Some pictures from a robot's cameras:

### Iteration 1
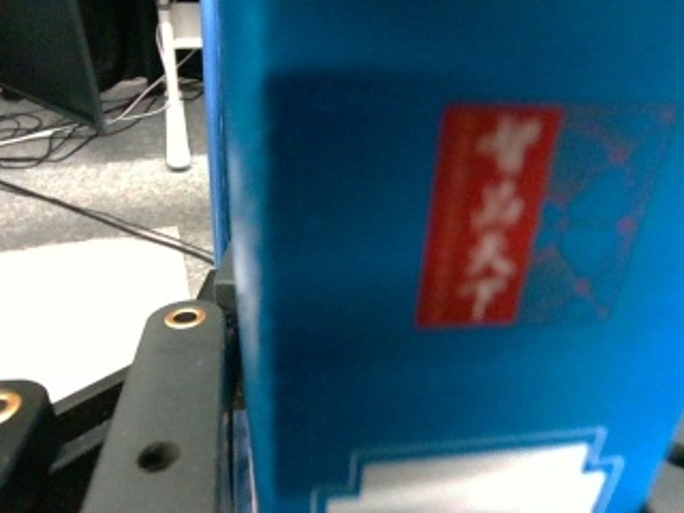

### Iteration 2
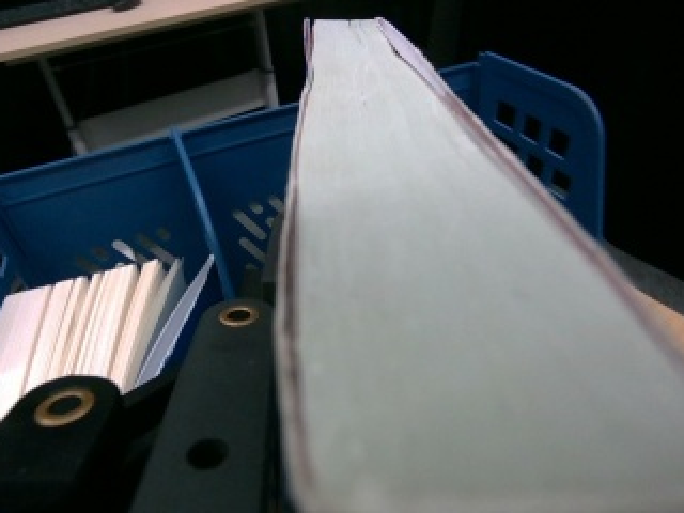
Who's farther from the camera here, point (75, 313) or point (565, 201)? point (565, 201)
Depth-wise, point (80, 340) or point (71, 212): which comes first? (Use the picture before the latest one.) point (80, 340)
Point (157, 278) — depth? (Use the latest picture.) 0.17 m
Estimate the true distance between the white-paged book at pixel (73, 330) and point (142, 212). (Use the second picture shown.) 0.08 m
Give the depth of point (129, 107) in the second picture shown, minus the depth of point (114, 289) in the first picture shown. 0.56 m
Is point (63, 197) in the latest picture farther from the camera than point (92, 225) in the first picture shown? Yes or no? no
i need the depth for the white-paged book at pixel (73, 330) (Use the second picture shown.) 0.15 m
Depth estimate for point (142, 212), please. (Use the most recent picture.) 0.22 m
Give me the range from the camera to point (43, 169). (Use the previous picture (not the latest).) 1.44 m
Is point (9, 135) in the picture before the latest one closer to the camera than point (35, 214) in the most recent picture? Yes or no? no
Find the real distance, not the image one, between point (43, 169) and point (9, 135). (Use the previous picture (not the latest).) 0.25 m
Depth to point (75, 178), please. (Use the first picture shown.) 1.43 m
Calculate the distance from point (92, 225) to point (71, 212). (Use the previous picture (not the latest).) 0.09 m
